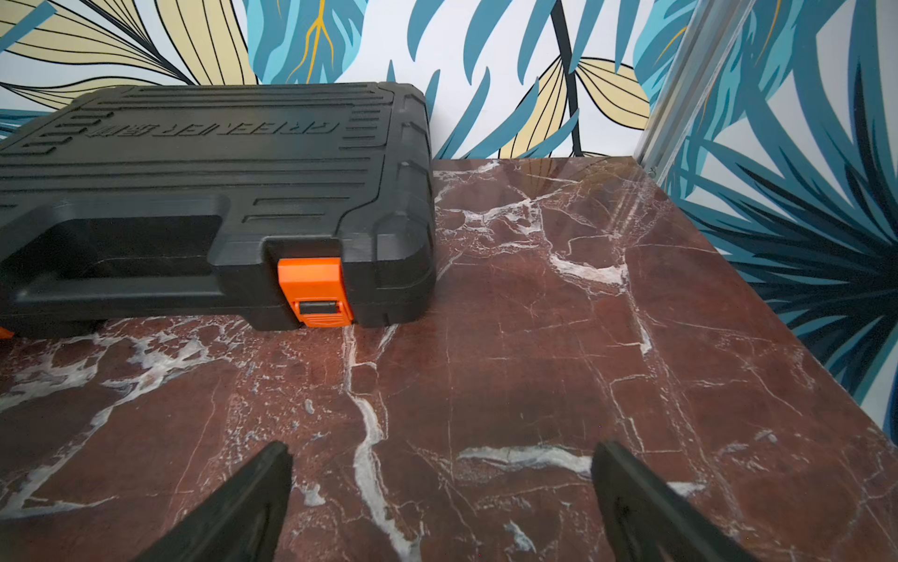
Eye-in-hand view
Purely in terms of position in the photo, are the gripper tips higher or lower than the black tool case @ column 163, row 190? lower
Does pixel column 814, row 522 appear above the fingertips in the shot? no
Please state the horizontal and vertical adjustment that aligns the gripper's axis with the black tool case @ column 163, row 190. left by 18.9 centimeters; up by 4.1 centimeters
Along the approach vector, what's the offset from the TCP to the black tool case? about 15.1 centimeters
